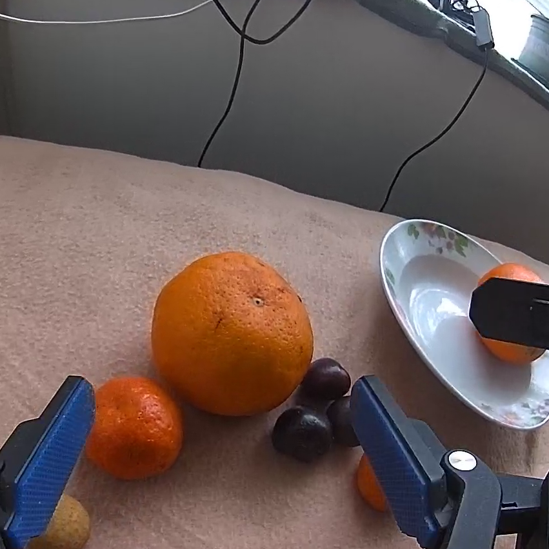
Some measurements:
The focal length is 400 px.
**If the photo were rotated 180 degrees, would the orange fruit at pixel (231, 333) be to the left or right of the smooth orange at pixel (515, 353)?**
right

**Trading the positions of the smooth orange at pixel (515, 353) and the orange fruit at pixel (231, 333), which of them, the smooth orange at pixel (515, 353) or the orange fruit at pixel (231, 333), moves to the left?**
the smooth orange

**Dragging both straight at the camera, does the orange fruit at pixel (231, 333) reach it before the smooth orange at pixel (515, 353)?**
yes

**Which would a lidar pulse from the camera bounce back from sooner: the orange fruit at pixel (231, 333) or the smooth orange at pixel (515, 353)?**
the orange fruit

